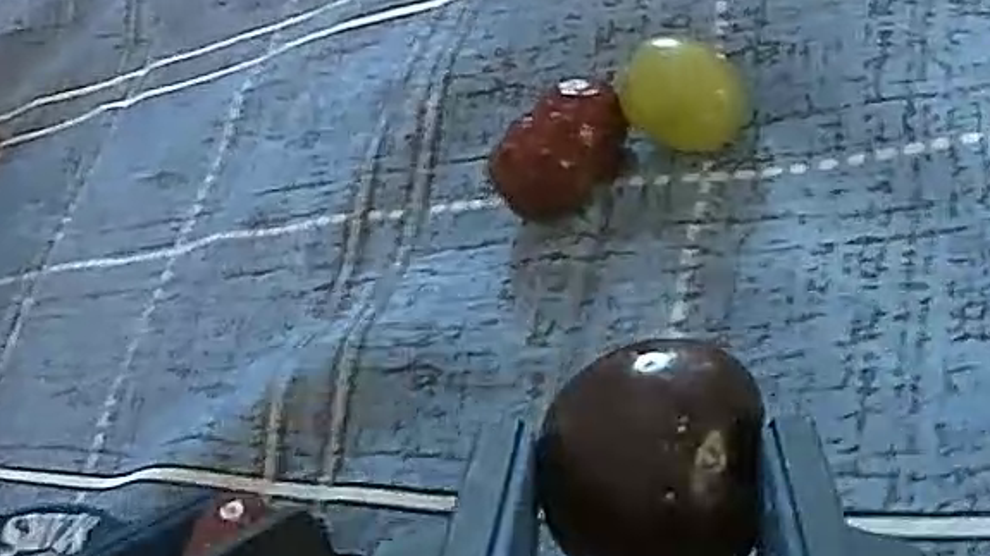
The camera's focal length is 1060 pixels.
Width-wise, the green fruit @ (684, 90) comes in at 26 mm.
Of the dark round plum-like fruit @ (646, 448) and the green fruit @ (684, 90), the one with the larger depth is the green fruit.
